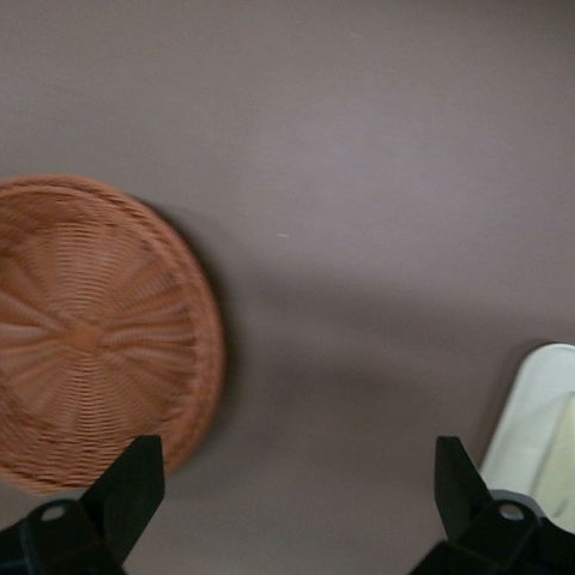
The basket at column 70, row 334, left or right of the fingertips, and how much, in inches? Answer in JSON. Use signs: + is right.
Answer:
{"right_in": -9.7}
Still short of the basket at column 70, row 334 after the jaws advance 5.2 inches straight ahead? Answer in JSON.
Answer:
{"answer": true}
